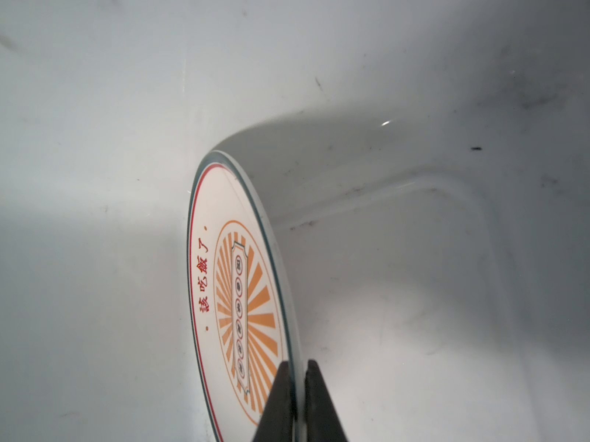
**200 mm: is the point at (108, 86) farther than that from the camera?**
no

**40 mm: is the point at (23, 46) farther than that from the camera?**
yes

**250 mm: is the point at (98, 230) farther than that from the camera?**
no

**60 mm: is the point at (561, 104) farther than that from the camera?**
yes

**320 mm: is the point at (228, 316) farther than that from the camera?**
no

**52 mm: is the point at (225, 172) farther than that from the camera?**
yes

